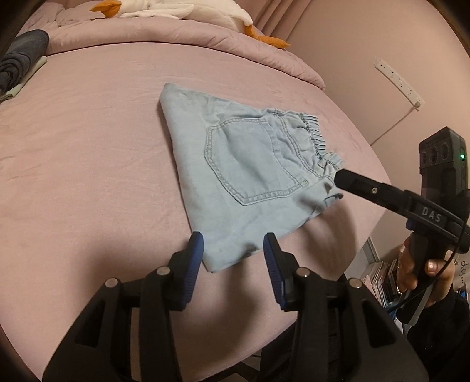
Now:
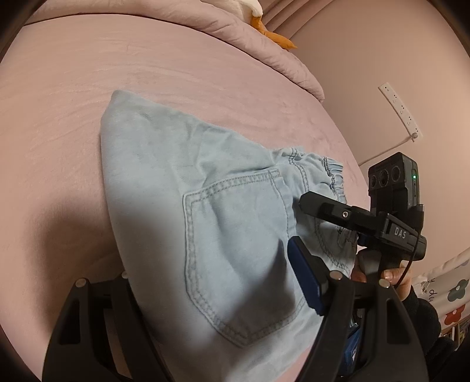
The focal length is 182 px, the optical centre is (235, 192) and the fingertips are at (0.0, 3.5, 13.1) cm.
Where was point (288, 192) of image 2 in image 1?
[271, 129]
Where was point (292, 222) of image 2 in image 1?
[276, 147]
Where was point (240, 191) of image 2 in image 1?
[238, 123]
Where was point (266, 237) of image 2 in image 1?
[255, 144]
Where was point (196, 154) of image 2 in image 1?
[212, 110]
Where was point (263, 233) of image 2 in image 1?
[253, 141]
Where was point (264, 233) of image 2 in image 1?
[253, 142]
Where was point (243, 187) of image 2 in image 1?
[240, 122]
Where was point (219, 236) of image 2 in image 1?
[227, 144]
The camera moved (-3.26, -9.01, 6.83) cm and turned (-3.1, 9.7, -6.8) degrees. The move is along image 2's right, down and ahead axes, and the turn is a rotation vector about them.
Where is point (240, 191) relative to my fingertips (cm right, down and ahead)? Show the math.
Match in image 1: (238, 123)
Lens distortion: too large to triangulate
Estimated depth ~ 11.5 cm
Right of the camera = (x - centre x) * depth / focal length = (240 - 235) * 11.5 / 182 = 0.3 cm
Down from the camera = (y - centre y) * depth / focal length = (191 - 192) * 11.5 / 182 = -0.1 cm
From the fingertips = (right, down, depth) - fingertips = (0.3, -0.1, 11.5) - (0.0, 3.5, 13.1) = (0.3, -3.6, -1.6) cm
Between the fingers? no
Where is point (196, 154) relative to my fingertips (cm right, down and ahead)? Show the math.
Match in image 1: (212, 110)
Lens distortion: too large to triangulate
Estimated depth ~ 11.1 cm
Right of the camera = (x - centre x) * depth / focal length = (196 - 235) * 11.1 / 182 = -2.4 cm
Down from the camera = (y - centre y) * depth / focal length = (154 - 192) * 11.1 / 182 = -2.3 cm
From the fingertips = (right, down, depth) - fingertips = (-2.4, -2.3, 11.1) - (0.0, 3.5, 13.1) = (-2.4, -5.8, -2.0) cm
Between the fingers? no
